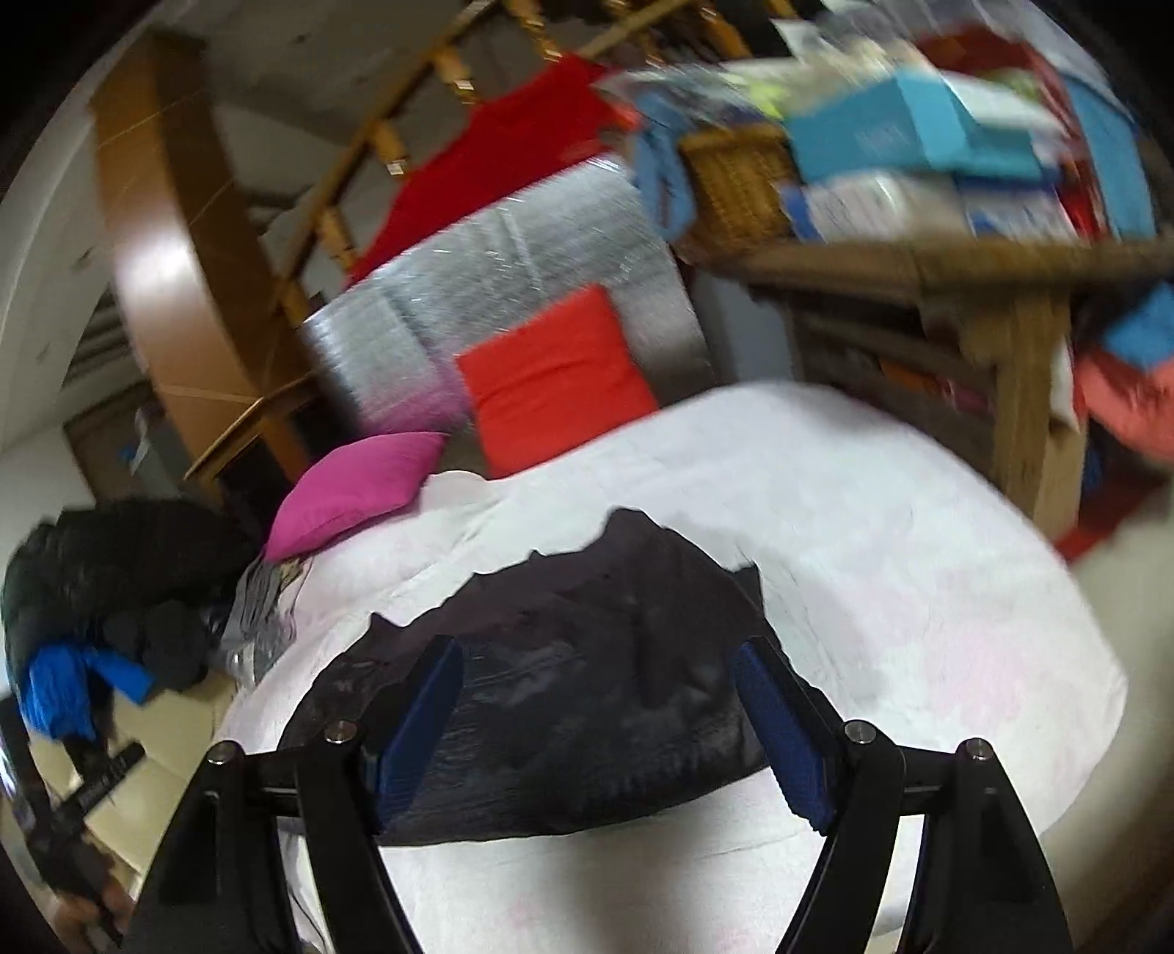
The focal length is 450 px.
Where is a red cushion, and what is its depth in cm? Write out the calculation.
Pixel: (556, 382)
Edge pixels: (476, 415), (626, 346)
Size in the image = sqrt((626 - 476)^2 + (415 - 346)^2) = 165 px
Real size ≈ 38.2 cm
Distance from the camera = focal length * real size / size in the image = 450 * 38.2 / 165 = 104.2 cm
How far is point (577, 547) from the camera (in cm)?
57.3
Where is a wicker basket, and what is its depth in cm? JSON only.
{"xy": [735, 166], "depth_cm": 51.5}
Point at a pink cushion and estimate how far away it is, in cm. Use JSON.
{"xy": [373, 478], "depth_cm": 77.5}
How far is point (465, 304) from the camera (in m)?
1.01
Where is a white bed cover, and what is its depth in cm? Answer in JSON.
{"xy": [915, 597], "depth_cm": 30.2}
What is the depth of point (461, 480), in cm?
88.5
